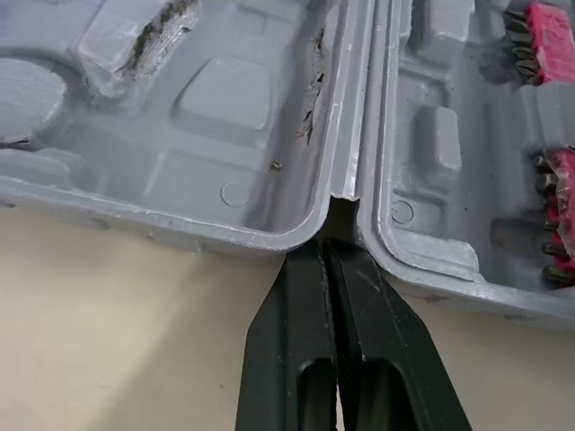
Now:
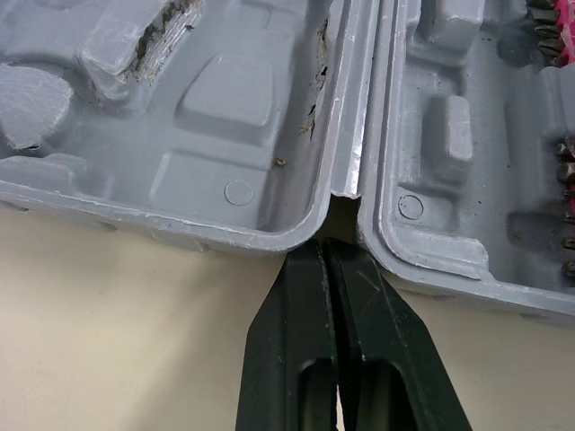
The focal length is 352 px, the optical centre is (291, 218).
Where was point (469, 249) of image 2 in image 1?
moved
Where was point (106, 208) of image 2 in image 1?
moved
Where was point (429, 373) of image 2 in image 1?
on the gripper
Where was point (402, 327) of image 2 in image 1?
on the gripper
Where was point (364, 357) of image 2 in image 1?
on the gripper
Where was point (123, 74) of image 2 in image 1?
moved
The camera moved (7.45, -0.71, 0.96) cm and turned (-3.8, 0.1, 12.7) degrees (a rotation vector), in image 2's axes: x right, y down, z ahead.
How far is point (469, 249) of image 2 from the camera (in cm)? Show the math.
Same point in image 1: it moved, so can't triangulate
Depth by eye ≈ 8.2 cm
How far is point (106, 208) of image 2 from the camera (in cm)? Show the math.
Same point in image 1: it moved, so can't triangulate
Depth by eye ≈ 7.8 cm
